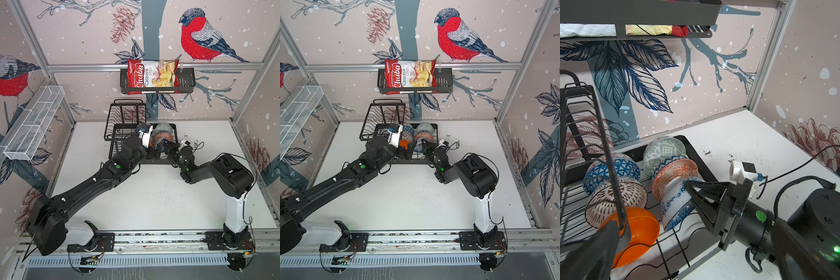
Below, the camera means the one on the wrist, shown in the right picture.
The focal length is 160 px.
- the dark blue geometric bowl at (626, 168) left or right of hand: left
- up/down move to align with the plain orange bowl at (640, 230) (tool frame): down 194 mm
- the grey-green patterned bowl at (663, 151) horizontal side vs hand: left
